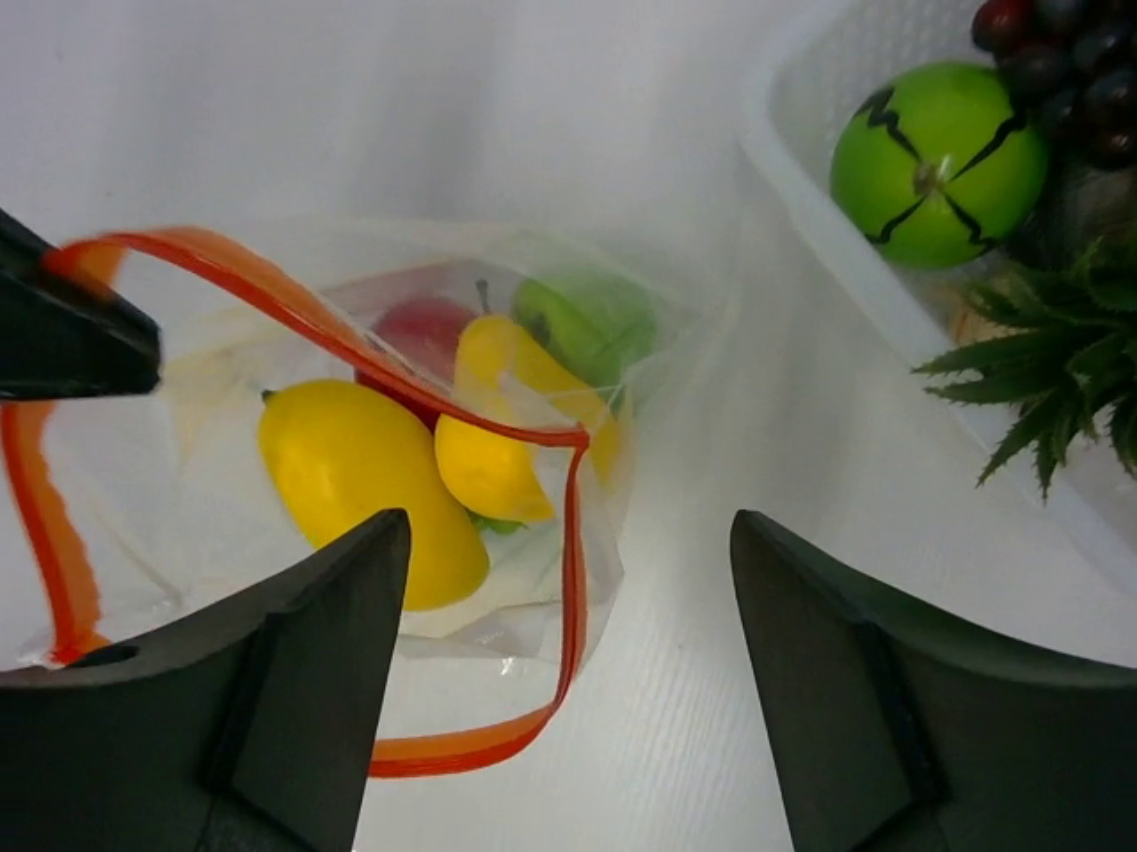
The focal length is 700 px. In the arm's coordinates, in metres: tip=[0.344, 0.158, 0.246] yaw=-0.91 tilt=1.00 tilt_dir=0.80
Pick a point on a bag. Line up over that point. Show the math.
Bag: at (519, 345)
Spot straight below the gripper: (665, 515)
Error right in the picture: about -0.051 m
Error up in the picture: about 0.073 m
Picture right, in the arm's axes = (cos(yaw), sin(yaw)) = (cos(-0.91), sin(-0.91)) = (0.614, -0.790)
Picture up, in the arm's axes = (-sin(yaw), cos(yaw)) = (0.790, 0.614)
Move = error right * picture right + error up * picture up = -0.051 * (0.614, -0.790) + 0.073 * (0.790, 0.614) = (0.026, 0.085) m
Target = tip + move = (0.344, 0.158) + (0.026, 0.085) = (0.370, 0.243) m
Length of the move = sqrt(0.026^2 + 0.085^2) = 0.089 m
Lined up before the move (within 0.02 m)? 0.089 >= 0.02, so no
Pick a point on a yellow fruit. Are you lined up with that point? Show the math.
Yellow fruit: at (349, 457)
Spot straight below the gripper: (665, 515)
Error right in the picture: about -0.116 m
Error up in the picture: about 0.025 m
Picture right, in the arm's axes = (cos(yaw), sin(yaw)) = (cos(-0.91), sin(-0.91)) = (0.614, -0.790)
Picture up, in the arm's axes = (-sin(yaw), cos(yaw)) = (0.790, 0.614)
Move = error right * picture right + error up * picture up = -0.116 * (0.614, -0.790) + 0.025 * (0.790, 0.614) = (-0.051, 0.107) m
Target = tip + move = (0.344, 0.158) + (-0.051, 0.107) = (0.293, 0.265) m
Length of the move = sqrt((-0.051)^2 + 0.107^2) = 0.119 m
Lined up (within 0.02 m)? 0.119 >= 0.02, so no
